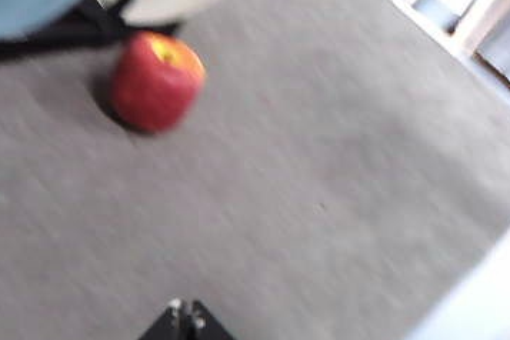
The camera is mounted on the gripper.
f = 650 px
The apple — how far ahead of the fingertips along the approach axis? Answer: Close to 35.6 centimetres.
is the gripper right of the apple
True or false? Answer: True.
